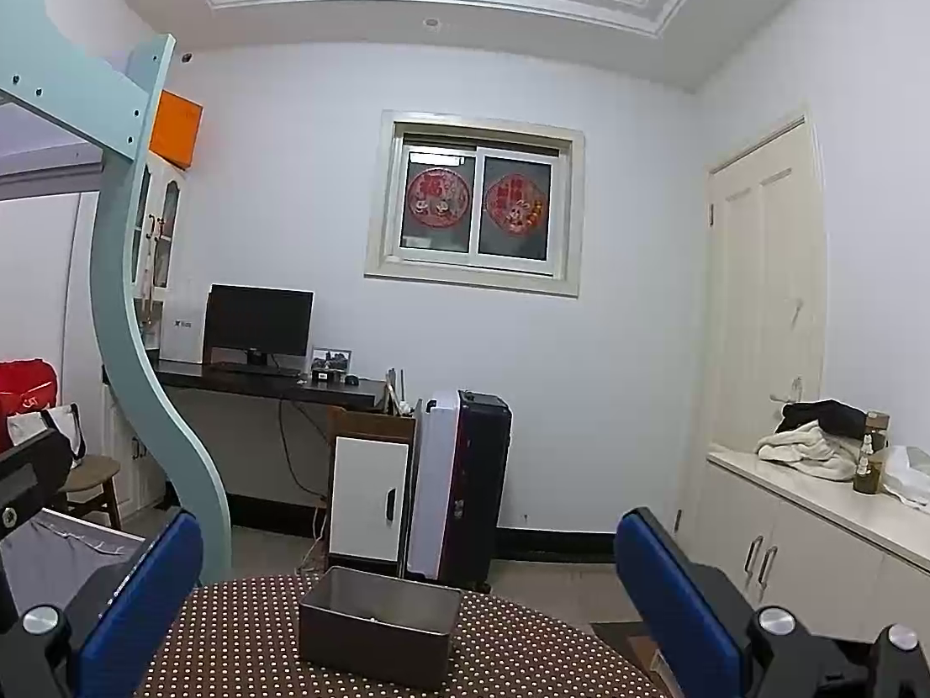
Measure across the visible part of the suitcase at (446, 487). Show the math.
True span ≈ 32.3 cm
Edges: (415, 483), (501, 494)
Span in pixels = √((501 − 415)² + (494 − 483)²) = 87 px
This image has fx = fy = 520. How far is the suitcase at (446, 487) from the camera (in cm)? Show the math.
Depth = focal length × true span / span in pixels = 520 × 32.3 / 87 = 193.1 cm
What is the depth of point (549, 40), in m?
2.135
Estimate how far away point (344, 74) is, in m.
2.346
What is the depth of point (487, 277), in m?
2.377
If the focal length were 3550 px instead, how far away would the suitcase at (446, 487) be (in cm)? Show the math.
Depth = focal length × true span / span in pixels = 3550 × 32.3 / 87 = 1318.0 cm
